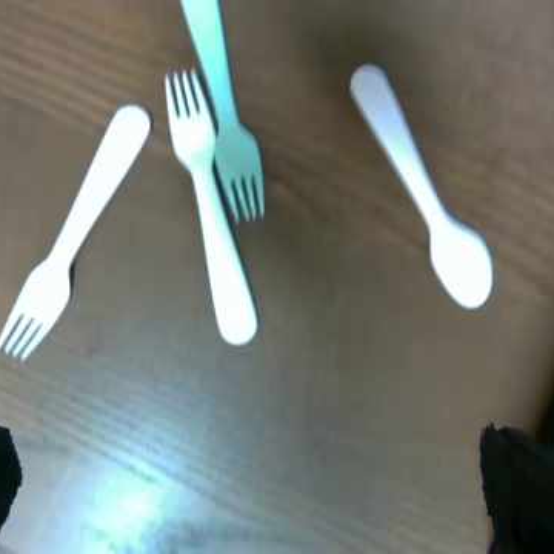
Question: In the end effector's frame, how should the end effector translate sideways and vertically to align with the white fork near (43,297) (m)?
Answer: 0.117 meters to the left / 0.067 meters down.

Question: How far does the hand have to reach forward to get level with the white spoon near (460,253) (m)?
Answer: 0.204 meters.

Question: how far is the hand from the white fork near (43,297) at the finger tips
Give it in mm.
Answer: 231 millimeters.

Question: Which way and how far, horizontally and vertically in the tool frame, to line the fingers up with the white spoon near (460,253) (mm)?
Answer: 130 millimeters to the right / 46 millimeters down.

